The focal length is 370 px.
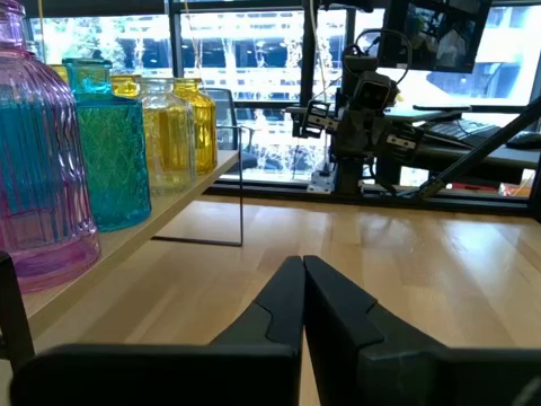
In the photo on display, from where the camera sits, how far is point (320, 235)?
59.5 cm

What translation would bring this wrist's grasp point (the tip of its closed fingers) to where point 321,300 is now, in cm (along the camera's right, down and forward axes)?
(0.3, 0.1, -3.0)

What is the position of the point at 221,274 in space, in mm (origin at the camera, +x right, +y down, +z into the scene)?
(-64, 93, 473)

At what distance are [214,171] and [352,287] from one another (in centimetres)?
35.7

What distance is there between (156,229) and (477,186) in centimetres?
82.1

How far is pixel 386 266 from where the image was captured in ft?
1.633

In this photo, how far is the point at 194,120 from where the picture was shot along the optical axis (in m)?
0.410

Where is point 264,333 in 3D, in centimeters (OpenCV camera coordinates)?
(-0.1, 2.2, 6.1)

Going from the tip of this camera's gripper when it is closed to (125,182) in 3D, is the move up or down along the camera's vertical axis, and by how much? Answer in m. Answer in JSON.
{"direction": "up", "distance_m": 0.036}

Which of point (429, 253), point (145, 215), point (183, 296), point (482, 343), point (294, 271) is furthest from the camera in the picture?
point (429, 253)

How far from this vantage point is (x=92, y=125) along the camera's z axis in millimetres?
254

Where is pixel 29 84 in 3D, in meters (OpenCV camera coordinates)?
(-0.134, -0.066, 0.201)

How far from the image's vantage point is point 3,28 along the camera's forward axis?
203mm

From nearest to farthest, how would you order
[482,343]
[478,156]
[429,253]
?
[482,343], [429,253], [478,156]

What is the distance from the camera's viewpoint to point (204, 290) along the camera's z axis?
43.7 cm

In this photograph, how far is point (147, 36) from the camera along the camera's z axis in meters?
1.722

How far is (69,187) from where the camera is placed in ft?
0.722

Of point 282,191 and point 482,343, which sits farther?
point 282,191

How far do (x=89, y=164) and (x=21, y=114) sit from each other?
0.067 metres

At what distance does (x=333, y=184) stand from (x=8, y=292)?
0.659 meters

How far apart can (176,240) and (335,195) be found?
33.8cm

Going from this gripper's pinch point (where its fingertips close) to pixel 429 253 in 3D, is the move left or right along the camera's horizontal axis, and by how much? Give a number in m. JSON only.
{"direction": "right", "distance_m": 0.225}

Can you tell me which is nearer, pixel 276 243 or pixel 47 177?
pixel 47 177

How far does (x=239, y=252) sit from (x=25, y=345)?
37.1 cm

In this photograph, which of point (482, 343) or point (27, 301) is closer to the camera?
point (27, 301)

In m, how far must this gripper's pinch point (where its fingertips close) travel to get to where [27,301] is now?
0.167

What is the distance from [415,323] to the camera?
383 mm
